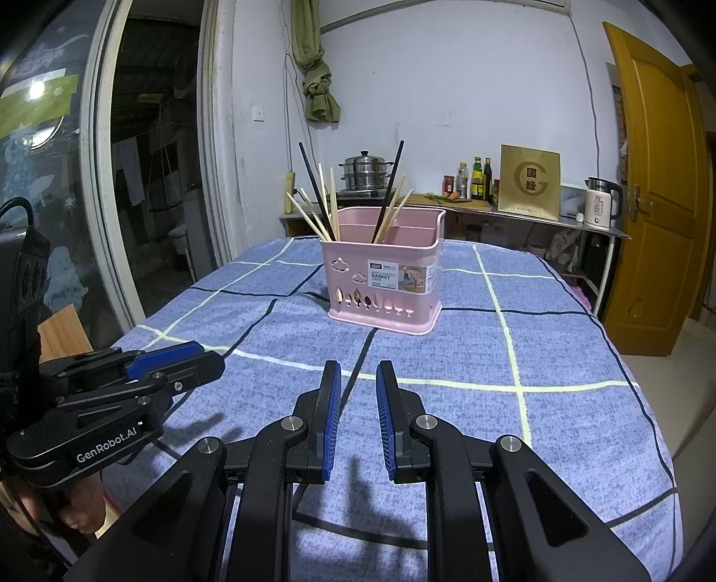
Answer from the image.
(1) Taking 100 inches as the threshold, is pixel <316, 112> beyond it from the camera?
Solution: Nope
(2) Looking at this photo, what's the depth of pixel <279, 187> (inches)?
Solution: Along the camera's viewing axis, pixel <279, 187> is 54.4 inches out.
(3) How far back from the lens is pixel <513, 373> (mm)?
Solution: Relative to the camera, pixel <513, 373> sits at a depth of 249 millimeters.
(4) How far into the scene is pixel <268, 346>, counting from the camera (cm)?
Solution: The camera sees pixel <268, 346> at a depth of 32.7 centimeters.
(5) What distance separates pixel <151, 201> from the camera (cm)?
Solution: Pixel <151, 201> appears at a camera distance of 239.1 centimeters.
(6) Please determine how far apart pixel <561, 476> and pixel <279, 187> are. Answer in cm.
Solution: Between pixel <561, 476> and pixel <279, 187>, the distance is 156.9 centimeters.
